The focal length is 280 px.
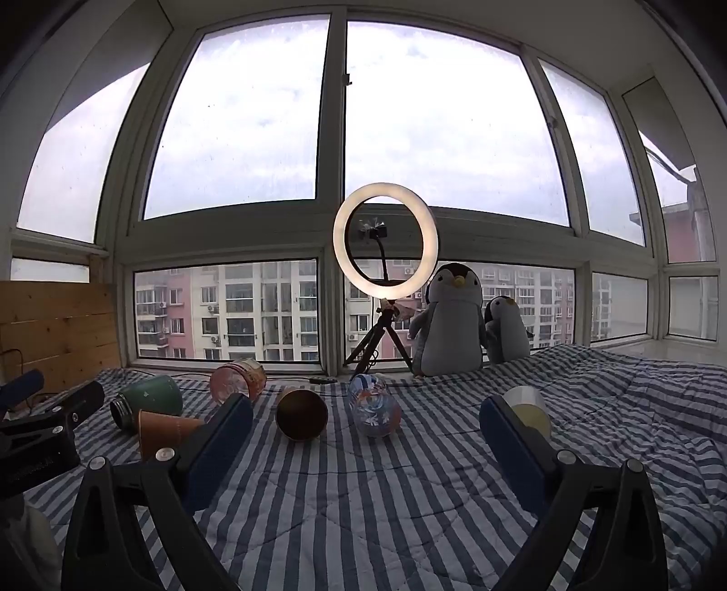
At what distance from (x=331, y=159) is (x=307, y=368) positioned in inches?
22.97

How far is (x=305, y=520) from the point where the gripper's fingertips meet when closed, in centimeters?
17.0

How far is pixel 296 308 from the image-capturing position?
76.5 centimetres

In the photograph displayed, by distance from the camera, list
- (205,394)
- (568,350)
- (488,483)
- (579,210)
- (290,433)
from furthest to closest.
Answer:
1. (579,210)
2. (568,350)
3. (205,394)
4. (290,433)
5. (488,483)

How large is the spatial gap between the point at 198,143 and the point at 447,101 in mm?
871

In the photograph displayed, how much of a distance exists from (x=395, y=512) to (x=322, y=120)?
911mm

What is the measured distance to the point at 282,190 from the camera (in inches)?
27.77

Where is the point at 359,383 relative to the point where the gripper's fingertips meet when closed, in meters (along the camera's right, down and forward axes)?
(-0.009, 0.071, 0.310)

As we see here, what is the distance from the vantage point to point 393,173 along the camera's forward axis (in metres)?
0.766

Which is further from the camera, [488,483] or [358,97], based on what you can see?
[358,97]

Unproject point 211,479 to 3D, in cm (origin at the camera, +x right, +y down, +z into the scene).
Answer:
(-4.9, 5.3, 6.9)

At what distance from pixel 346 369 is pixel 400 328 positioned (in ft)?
0.603

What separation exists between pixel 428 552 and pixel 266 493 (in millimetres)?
170

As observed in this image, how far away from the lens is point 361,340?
0.779 m

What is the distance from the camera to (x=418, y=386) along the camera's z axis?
582mm

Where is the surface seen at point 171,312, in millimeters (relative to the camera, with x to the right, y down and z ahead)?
(-604, -10, 728)

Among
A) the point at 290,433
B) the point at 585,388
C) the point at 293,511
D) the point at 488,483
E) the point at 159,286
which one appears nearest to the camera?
the point at 293,511

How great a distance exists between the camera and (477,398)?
1.608 feet

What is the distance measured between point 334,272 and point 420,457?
524mm

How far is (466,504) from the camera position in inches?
8.37

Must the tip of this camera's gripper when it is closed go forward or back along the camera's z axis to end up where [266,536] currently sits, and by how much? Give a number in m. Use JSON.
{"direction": "forward", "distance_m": 0.042}

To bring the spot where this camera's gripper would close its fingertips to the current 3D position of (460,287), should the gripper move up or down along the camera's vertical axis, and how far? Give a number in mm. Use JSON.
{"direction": "up", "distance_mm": 106}

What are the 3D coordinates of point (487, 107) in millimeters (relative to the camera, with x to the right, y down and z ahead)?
(468, -797, 775)

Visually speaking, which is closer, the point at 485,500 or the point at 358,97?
the point at 485,500

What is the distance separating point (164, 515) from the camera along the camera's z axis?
0.041 meters

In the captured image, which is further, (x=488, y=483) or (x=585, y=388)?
(x=585, y=388)

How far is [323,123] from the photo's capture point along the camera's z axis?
2.251ft
